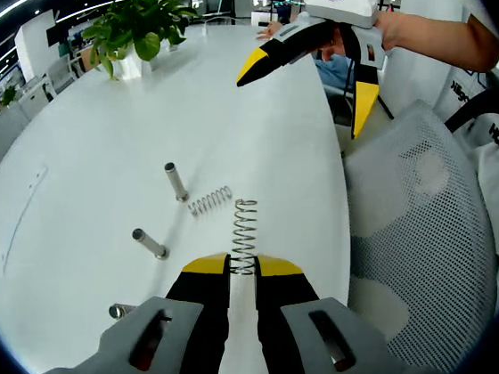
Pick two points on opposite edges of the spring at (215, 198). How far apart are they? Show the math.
Real size ≈ 5.4 cm
Opposite edges: (191, 211), (230, 190)
Size in pixels = sqrt((230 - 191)^2 + (211 - 190)^2) = 44 px
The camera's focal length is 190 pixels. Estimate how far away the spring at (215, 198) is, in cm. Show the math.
Distance from the camera = focal length * real size / size in pixels = 190 * 5.4 / 44 = 23.3 cm
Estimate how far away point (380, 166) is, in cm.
19.7
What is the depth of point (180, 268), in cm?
17.2
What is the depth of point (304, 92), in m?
0.407
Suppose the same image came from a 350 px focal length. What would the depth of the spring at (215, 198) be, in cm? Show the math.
Distance from the camera = focal length * real size / size in pixels = 350 * 5.4 / 44 = 43.0 cm
